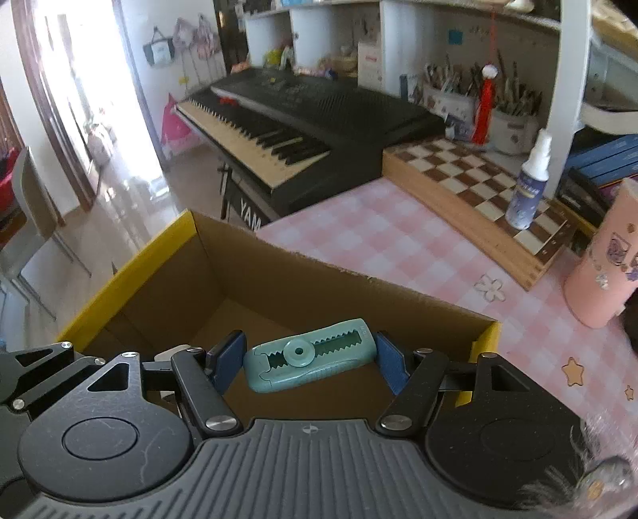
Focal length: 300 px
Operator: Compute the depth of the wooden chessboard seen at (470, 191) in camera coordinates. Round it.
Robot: ~32cm
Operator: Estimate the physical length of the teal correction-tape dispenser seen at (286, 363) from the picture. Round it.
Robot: ~6cm
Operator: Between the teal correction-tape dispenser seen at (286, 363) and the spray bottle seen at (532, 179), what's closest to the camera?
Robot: the teal correction-tape dispenser
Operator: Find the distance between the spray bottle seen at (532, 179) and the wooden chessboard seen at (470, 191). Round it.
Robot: ~10cm
